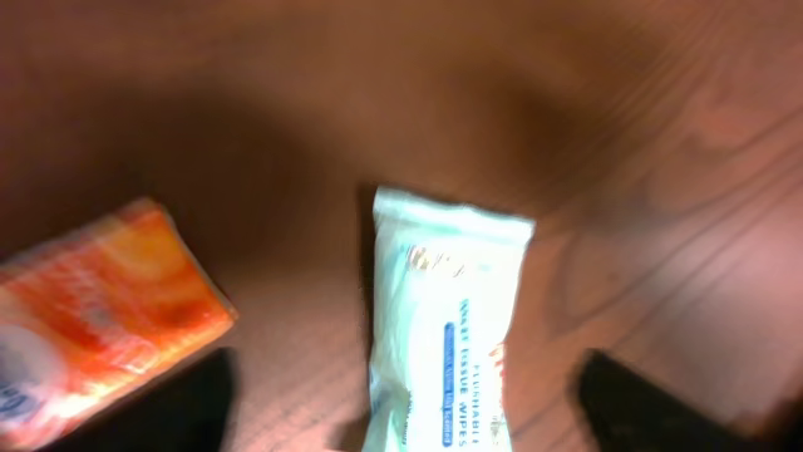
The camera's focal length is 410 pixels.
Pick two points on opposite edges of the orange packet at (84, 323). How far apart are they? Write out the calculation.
Real size ≈ 6.7 cm
Edges: (37, 246), (128, 395)
Size in pixels = √((128 − 37)² + (395 − 246)²) = 175 px
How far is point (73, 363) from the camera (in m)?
0.13
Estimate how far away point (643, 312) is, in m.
0.25
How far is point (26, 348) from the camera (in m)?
0.13
